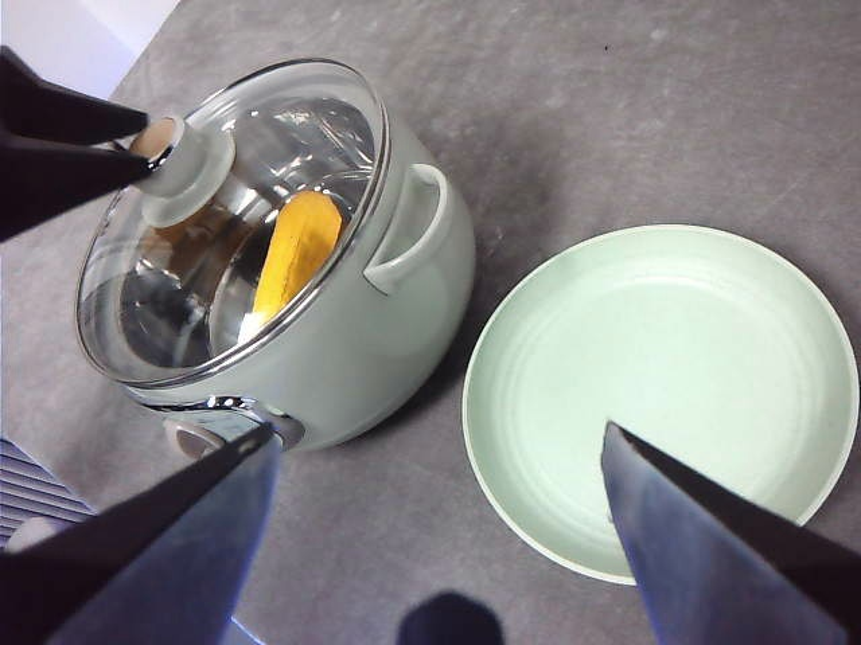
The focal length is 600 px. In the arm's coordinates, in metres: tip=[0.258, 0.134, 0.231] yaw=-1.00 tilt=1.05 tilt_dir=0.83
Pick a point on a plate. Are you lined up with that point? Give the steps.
Plate: at (682, 335)
Where the gripper would land, going straight down: (622, 613)
Error right in the picture ≈ 0.060 m
Error up in the picture ≈ 0.138 m
Picture right, in the arm's axes = (cos(yaw), sin(yaw)) = (cos(-1.00), sin(-1.00)) = (0.540, -0.841)
Picture up, in the arm's axes = (-sin(yaw), cos(yaw)) = (0.841, 0.540)
Move = error right · picture right + error up · picture up = 0.060 · (0.540, -0.841) + 0.138 · (0.841, 0.540) = (0.148, 0.024) m
Goal = tip + move = (0.258, 0.134) + (0.148, 0.024) = (0.406, 0.158) m
Length of the move = √(0.148² + 0.024²) = 0.150 m
Lined up (within 0.02 m)? 0.150 ≥ 0.02, so no
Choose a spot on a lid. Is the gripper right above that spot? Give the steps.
Lid: at (178, 255)
Where the gripper would land, going straight down: (622, 613)
Error right in the picture ≈ -0.268 m
Error up in the picture ≈ 0.246 m
Picture right, in the arm's axes = (cos(yaw), sin(yaw)) = (cos(-1.00), sin(-1.00)) = (0.540, -0.841)
Picture up, in the arm's axes = (-sin(yaw), cos(yaw)) = (0.841, 0.540)
Move = error right · picture right + error up · picture up = -0.268 · (0.540, -0.841) + 0.246 · (0.841, 0.540) = (0.062, 0.358) m
Goal = tip + move = (0.258, 0.134) + (0.062, 0.358) = (0.320, 0.492) m
Length of the move = √(0.062² + 0.358²) = 0.363 m
Lined up (within 0.02 m)? 0.363 ≥ 0.02, so no
